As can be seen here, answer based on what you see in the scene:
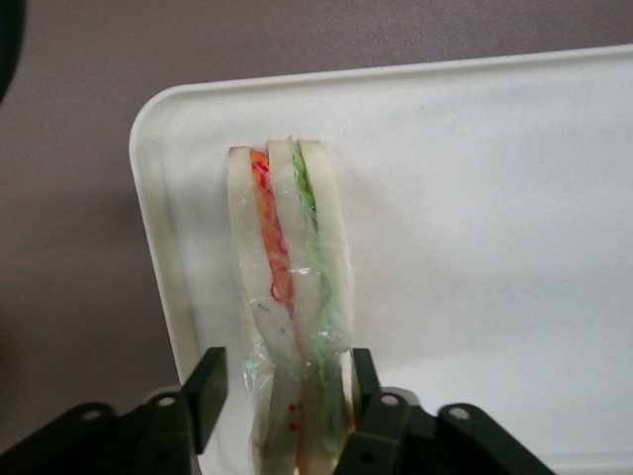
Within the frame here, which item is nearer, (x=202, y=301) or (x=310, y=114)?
(x=310, y=114)

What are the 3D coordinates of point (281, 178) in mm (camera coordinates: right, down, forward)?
(-17, -29, 174)

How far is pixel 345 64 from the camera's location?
0.190 m

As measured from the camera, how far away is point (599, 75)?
187 millimetres

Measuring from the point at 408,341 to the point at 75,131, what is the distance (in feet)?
0.725

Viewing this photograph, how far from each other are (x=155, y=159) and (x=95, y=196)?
0.144 ft

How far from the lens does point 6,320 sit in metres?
0.237

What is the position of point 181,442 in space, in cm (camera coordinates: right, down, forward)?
(-3.2, 4.7, 8.9)

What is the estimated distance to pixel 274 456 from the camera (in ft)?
0.454

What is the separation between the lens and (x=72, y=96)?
19.7 centimetres

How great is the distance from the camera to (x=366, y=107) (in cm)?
19.4

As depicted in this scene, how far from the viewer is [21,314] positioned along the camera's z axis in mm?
236

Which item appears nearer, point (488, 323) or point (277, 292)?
point (277, 292)

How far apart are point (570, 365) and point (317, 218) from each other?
19.2cm

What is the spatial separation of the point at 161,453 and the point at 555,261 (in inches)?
8.50

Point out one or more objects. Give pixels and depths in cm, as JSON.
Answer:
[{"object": "sandwich", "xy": [291, 288], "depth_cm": 15.1}, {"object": "cream tray", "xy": [494, 198], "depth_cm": 20.5}]

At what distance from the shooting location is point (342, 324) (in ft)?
0.485
